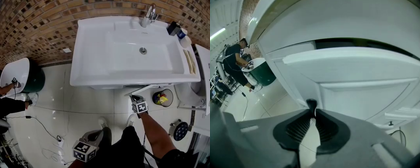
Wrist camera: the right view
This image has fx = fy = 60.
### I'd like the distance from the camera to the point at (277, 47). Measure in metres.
The depth is 0.164 m.

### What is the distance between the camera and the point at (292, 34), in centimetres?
11.1 cm or so.

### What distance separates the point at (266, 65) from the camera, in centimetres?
The depth is 100.1 cm.

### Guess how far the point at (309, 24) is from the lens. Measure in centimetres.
Its depth is about 8.1 cm.

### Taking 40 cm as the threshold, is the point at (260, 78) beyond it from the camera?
yes

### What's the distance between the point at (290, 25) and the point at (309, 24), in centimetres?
Roughly 5.4 cm in a straight line.

